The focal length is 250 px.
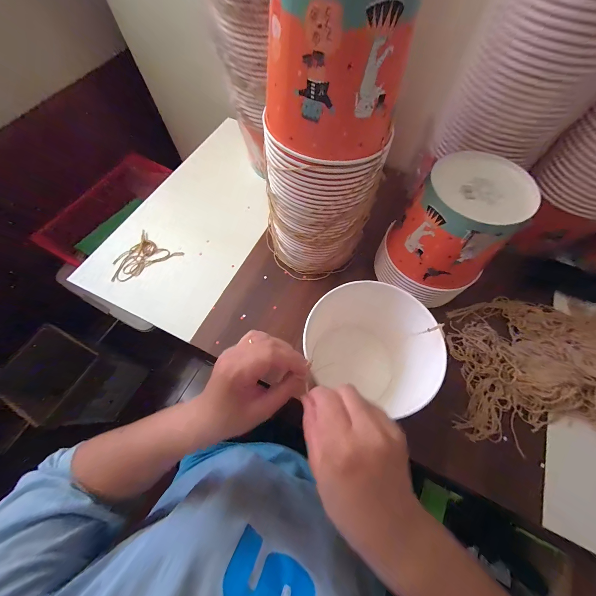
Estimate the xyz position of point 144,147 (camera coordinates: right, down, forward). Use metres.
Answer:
(-0.653, -0.638, 1.069)

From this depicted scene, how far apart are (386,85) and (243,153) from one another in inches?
20.28

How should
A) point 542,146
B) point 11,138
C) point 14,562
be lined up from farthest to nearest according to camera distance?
point 11,138
point 542,146
point 14,562

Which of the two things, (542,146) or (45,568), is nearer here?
(45,568)

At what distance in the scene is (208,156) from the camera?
631mm

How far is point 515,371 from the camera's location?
0.38 metres

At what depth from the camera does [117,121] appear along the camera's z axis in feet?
3.05

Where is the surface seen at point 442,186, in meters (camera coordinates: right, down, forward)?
(0.185, -0.143, 0.322)

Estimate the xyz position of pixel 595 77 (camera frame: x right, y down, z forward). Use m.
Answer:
(0.347, -0.257, 0.294)

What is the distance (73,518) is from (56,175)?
1.03 m

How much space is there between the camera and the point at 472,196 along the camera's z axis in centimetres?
32.8

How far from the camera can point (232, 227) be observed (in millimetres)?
687

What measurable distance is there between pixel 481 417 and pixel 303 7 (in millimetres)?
531

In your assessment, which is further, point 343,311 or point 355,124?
point 343,311

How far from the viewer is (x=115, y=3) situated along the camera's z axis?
0.70 metres

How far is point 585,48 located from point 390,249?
0.960ft

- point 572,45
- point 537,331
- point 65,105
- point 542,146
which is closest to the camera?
point 572,45

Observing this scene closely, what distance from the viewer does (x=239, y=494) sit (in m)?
0.31

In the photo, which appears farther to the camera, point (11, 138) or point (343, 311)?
point (11, 138)

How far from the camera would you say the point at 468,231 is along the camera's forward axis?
0.30 meters

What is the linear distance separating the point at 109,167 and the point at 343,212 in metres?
1.09

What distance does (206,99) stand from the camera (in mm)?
1015
